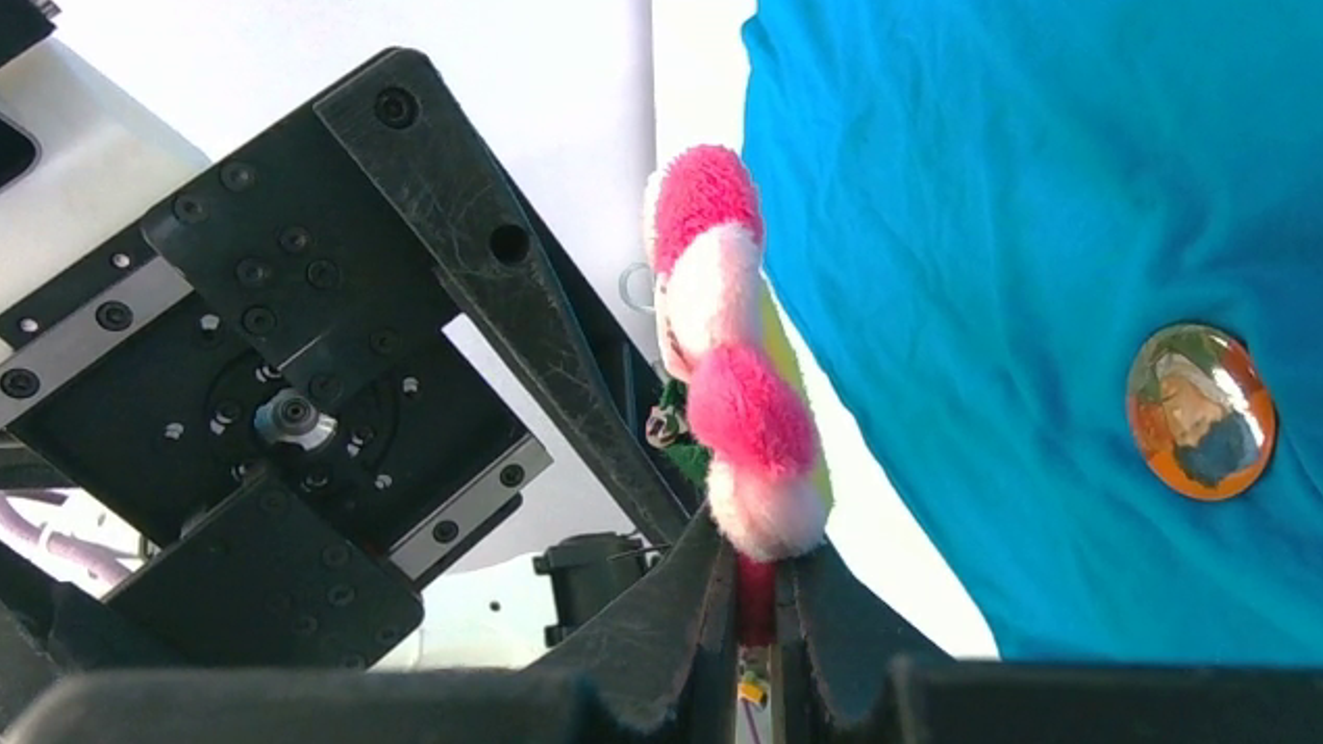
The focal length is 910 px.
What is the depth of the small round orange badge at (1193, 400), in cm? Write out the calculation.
Real size ~ 4.3 cm
Opposite edges: (1159, 331), (1240, 493)
Size in the image = sqrt((1240 - 1159)**2 + (493 - 331)**2) = 181 px
Depth = focal length * real size / size in the image = 910 * 4.3 / 181 = 21.6 cm
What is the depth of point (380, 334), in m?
0.19
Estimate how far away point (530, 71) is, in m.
0.72
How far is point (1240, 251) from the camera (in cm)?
20.2
